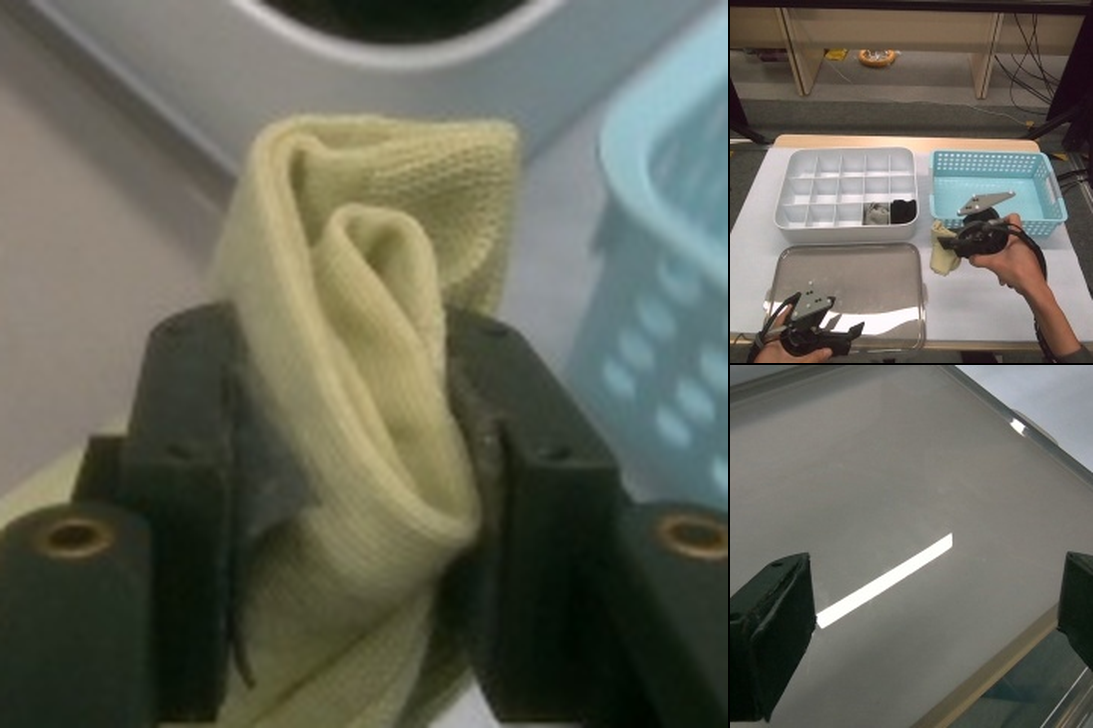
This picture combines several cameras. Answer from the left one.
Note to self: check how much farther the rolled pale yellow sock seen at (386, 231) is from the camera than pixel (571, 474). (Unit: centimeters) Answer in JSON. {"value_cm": 2.1}
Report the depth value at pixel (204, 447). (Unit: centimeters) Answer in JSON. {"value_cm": 7.4}
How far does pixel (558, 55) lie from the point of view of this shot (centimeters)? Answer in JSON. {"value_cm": 21.8}
